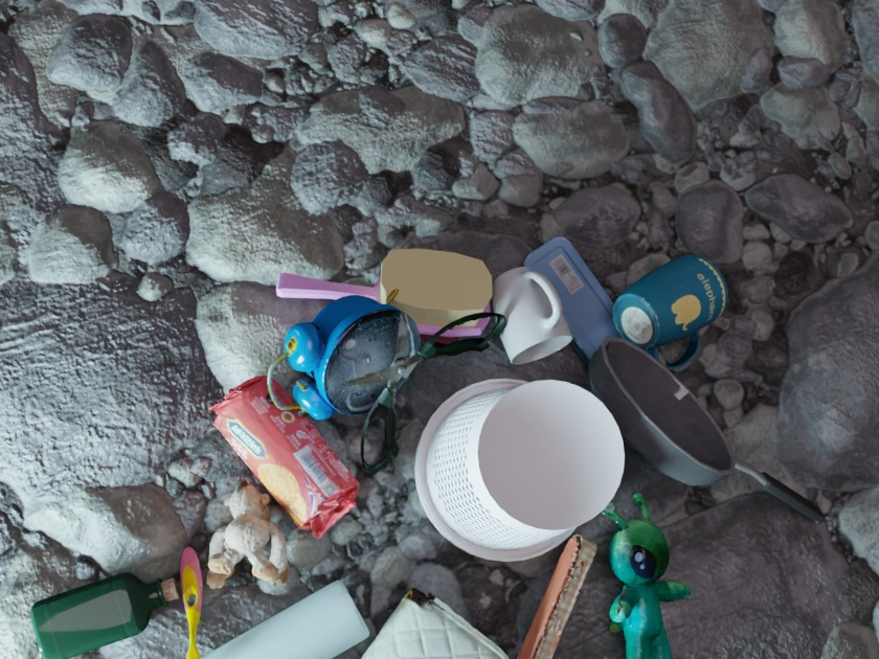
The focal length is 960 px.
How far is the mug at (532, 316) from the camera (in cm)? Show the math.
Edge pixels: (512, 269), (543, 358)
Actual size: about 10.0 cm
Size in the image = sqrt((543 - 512)^2 + (358 - 269)^2) = 94 px
Depth = focal length * actual size / size in the image = 960 * 10.0 / 94 = 102.1 cm
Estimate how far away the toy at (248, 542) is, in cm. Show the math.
Edge pixels: (248, 483), (211, 588)
Actual size: about 11.3 cm
Size in the image = sqrt((248 - 211)^2 + (588 - 483)^2) = 111 px
Depth = focal length * actual size / size in the image = 960 * 11.3 / 111 = 97.7 cm
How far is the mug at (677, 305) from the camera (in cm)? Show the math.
Edge pixels: (701, 257), (642, 348)
Actual size: about 11.7 cm
Size in the image = sqrt((701 - 642)^2 + (348 - 257)^2) = 108 px
Depth = focal length * actual size / size in the image = 960 * 11.7 / 108 = 104.0 cm
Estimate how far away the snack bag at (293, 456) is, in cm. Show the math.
Edge pixels: (232, 388), (341, 518)
Actual size: about 17.2 cm
Size in the image = sqrt((341 - 232)^2 + (518 - 388)^2) = 170 px
Depth = focal length * actual size / size in the image = 960 * 17.2 / 170 = 97.1 cm
